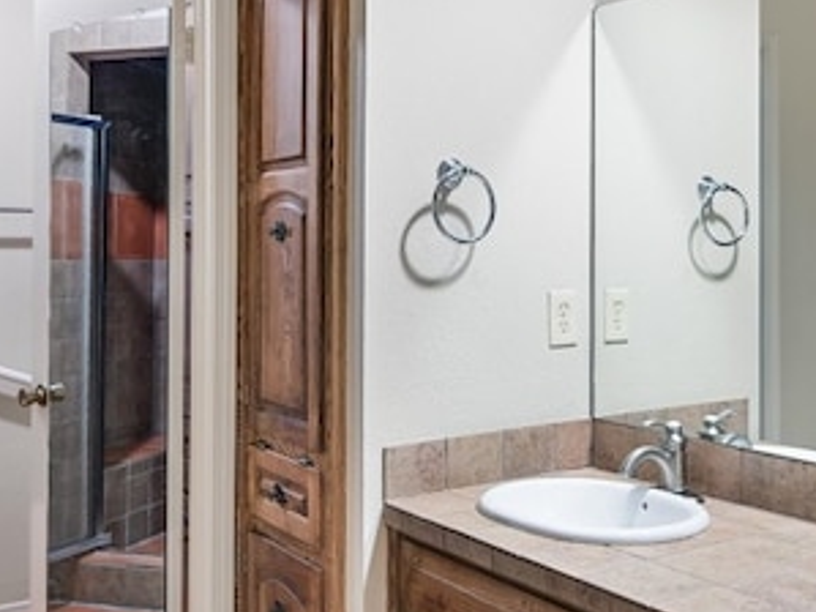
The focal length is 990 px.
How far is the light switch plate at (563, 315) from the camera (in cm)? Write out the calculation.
Endpoints: (563, 289), (564, 348)
Actual size ≈ 13.7 cm
Size in the image = √((564 - 563)² + (348 - 289)²) = 59 px
Depth = focal length · actual size / size in the image = 990 · 13.7 / 59 = 229.9 cm
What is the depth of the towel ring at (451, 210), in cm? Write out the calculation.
Endpoints: (460, 160), (460, 246)
Actual size ≈ 18.2 cm
Size in the image = 246 - 160 = 86 px
Depth = focal length · actual size / size in the image = 990 · 18.2 / 86 = 209.5 cm
